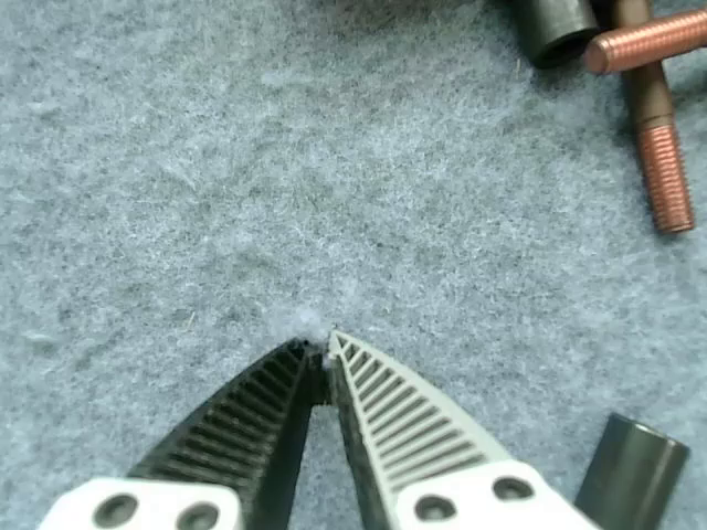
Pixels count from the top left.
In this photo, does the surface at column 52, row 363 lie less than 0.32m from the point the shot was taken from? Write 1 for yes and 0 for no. 1
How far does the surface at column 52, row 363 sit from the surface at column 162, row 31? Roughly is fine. Approximately 0.10m
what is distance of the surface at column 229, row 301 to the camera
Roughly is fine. Approximately 0.14m
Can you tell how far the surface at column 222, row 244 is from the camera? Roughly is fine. Approximately 0.14m
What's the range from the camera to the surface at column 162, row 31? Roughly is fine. Approximately 0.15m
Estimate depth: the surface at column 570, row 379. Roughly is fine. Approximately 0.13m
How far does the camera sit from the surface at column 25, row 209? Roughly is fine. Approximately 0.15m
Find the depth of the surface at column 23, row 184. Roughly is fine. Approximately 0.15m
